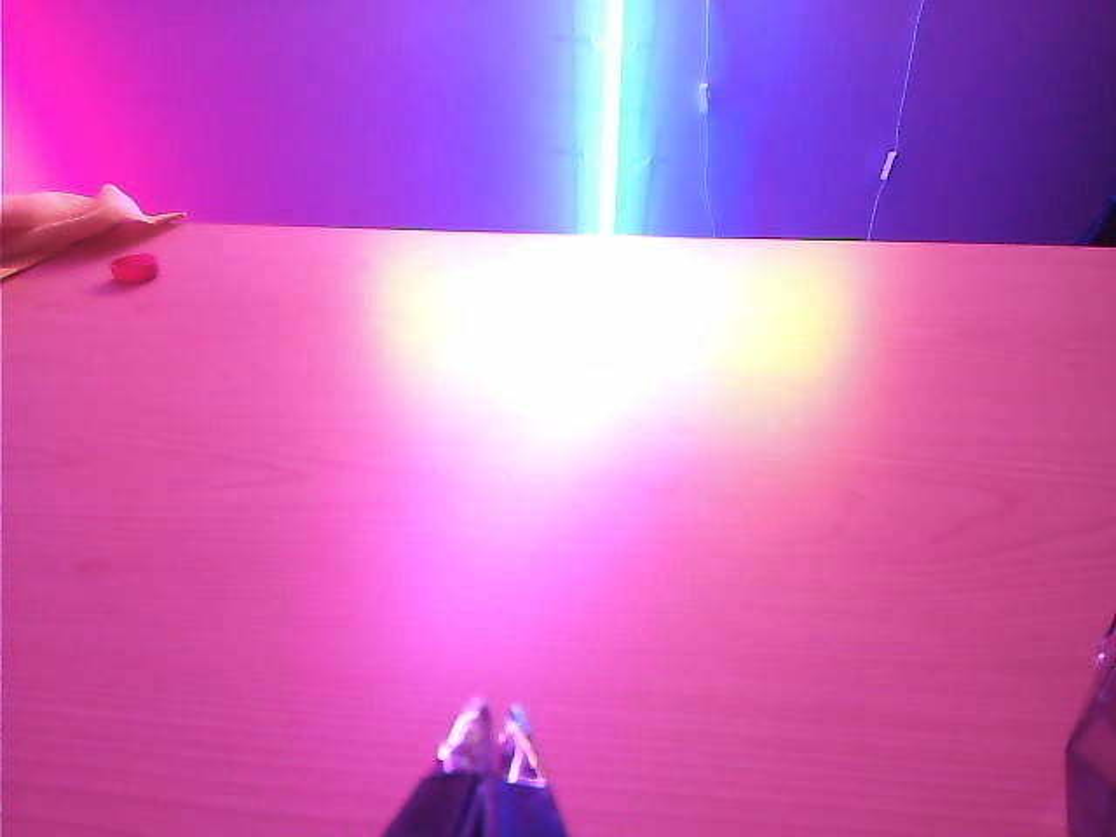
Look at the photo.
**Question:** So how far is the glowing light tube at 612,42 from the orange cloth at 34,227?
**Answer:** They're about 134.4 cm apart.

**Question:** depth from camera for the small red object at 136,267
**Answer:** Roughly 60.9 cm from the viewpoint.

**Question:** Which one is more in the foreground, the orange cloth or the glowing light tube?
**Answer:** Pretty sure it's the orange cloth.

